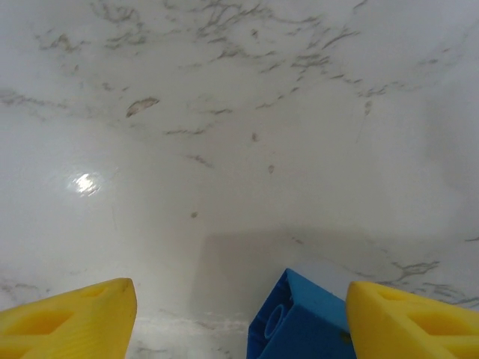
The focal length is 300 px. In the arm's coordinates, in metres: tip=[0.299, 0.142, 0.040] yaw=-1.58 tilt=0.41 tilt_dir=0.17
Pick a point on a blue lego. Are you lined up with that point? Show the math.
Blue lego: pixel (299, 321)
Spot straight below the gripper: (247, 266)
Offset right in the picture ≈ 0.019 m
Offset up in the picture ≈ -0.010 m
Picture right, in the arm's axes = (cos(yaw), sin(yaw)) = (cos(-1.58), sin(-1.58)) = (-0.009, -1.000)
Picture up, in the arm's axes = (-sin(yaw), cos(yaw)) = (1.000, -0.009)
Move = offset right × picture right + offset up × picture up = 0.019 × (-0.009, -1.000) + (-0.010) × (1.000, -0.009) = (-0.010, -0.019) m
Target = tip + move = (0.299, 0.142) + (-0.010, -0.019) = (0.289, 0.123) m
Length of the move = √((-0.010)² + (-0.019)²) = 0.021 m
Lined up (within 0.02 m)? 0.021 ≥ 0.02, so no
